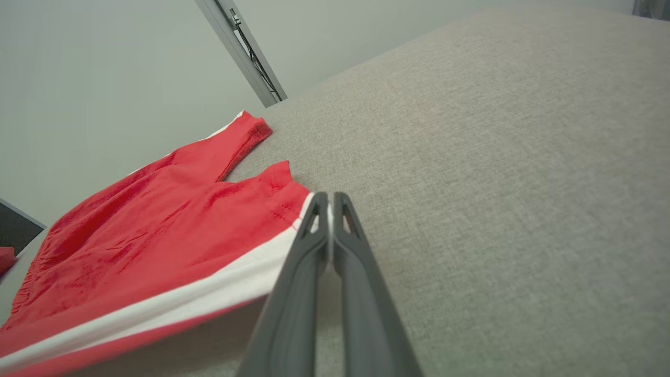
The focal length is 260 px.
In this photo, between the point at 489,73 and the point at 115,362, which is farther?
the point at 489,73

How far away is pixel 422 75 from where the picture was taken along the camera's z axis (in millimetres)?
263

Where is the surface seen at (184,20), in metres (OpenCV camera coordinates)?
(-0.348, -0.388, 0.581)

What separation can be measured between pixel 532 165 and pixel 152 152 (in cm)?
91.4

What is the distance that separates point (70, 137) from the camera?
0.706 metres

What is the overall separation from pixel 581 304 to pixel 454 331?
4.9 centimetres

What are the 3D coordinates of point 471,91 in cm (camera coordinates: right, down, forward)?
(11.5, -7.8, 21.0)

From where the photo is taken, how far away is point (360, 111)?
0.844ft

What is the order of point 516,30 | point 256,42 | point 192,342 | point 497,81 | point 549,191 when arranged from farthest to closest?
1. point 256,42
2. point 516,30
3. point 497,81
4. point 192,342
5. point 549,191

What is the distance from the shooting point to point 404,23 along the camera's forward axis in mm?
628

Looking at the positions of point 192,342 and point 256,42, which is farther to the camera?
point 256,42

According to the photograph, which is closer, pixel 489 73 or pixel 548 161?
pixel 548 161

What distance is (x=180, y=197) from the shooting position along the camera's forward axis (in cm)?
25.8

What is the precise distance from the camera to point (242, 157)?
0.943 feet

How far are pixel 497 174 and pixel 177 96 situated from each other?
778 mm

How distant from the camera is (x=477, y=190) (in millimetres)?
145

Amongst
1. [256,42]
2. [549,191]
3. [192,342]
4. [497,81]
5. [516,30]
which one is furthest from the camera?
[256,42]

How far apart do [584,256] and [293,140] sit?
0.238 meters

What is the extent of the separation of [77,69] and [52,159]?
1.087 ft

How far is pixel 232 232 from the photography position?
0.611 feet

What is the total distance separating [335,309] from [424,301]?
0.146 feet

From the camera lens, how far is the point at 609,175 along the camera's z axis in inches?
4.77

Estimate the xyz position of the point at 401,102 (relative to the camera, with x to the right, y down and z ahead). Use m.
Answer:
(0.064, -0.078, 0.238)
